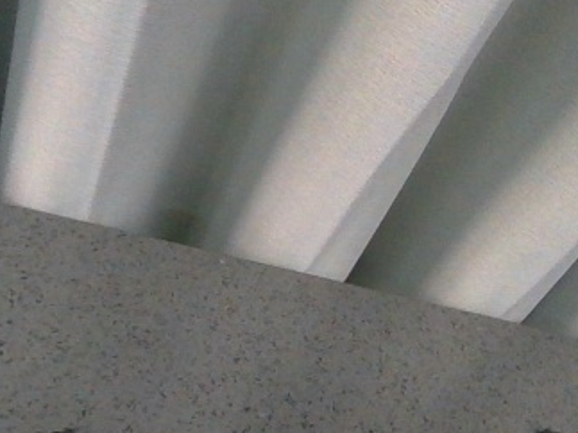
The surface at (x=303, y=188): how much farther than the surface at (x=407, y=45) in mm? The surface at (x=303, y=188) is 56 mm farther back.
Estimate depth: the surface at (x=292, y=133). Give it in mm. Maybe 366 mm.
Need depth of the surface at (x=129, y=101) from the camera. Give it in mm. 329 mm, roughly.
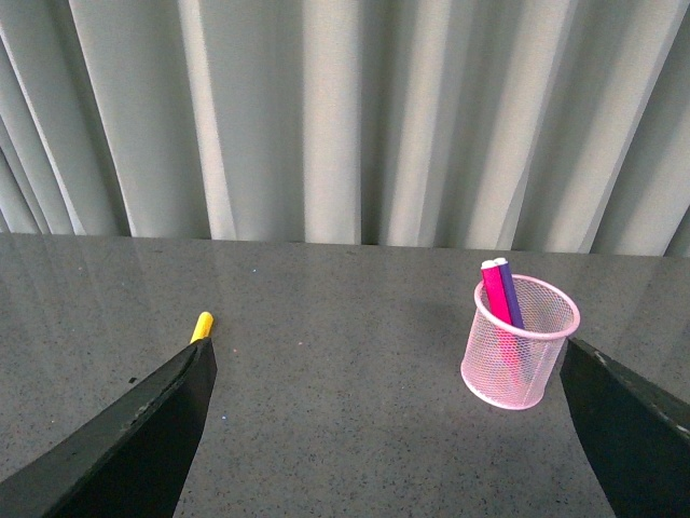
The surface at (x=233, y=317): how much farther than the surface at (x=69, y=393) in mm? The surface at (x=233, y=317) is 105 mm farther back.
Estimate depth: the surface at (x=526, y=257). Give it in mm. Maybe 669 mm.
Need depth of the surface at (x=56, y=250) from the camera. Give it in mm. 632 mm, roughly.
